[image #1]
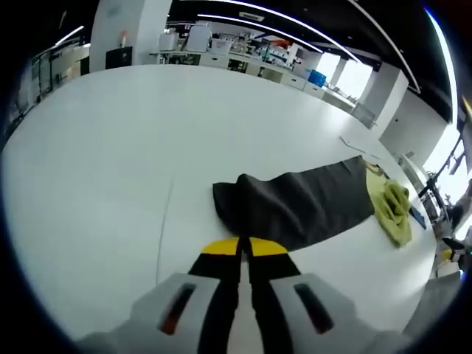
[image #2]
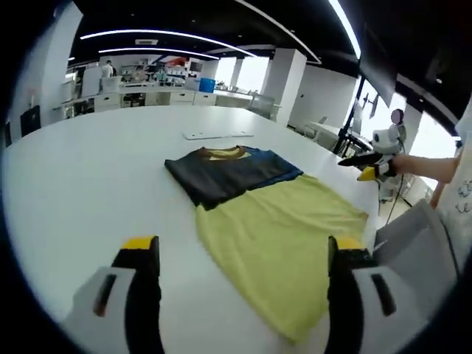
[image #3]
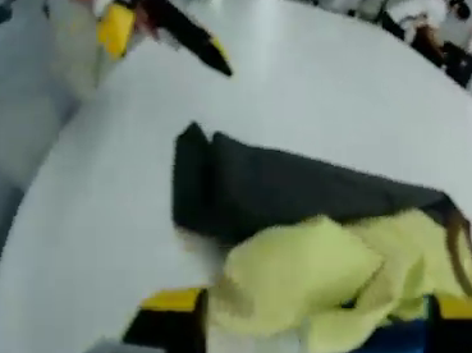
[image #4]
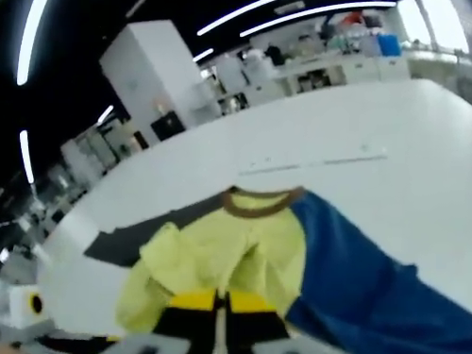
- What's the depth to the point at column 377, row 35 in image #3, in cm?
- About 113.8 centimetres
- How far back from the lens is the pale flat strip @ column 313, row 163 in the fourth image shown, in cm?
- About 34.2 centimetres
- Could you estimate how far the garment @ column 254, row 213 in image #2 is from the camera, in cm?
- About 25.8 centimetres
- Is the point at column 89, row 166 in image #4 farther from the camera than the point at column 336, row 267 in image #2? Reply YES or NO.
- YES
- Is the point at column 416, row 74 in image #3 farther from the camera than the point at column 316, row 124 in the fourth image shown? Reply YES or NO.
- YES
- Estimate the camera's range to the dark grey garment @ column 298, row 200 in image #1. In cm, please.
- About 19.3 centimetres
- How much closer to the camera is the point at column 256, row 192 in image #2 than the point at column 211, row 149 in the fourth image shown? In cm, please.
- 34.1 centimetres
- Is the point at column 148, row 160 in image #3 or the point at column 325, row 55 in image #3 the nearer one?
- The point at column 148, row 160 in image #3
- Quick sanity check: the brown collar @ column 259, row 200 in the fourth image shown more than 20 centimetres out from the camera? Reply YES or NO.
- YES
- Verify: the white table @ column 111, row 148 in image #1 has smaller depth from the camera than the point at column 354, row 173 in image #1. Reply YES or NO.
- YES
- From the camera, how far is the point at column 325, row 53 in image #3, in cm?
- About 63.6 centimetres
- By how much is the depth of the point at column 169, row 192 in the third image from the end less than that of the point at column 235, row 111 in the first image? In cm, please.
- 9.0 centimetres
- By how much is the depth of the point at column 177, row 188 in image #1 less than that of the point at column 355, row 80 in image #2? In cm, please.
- 309.0 centimetres
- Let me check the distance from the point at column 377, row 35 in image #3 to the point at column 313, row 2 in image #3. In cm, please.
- About 467.7 centimetres
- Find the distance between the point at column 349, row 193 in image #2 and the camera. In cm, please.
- About 41.7 centimetres
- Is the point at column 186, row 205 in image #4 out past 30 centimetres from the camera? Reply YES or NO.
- YES
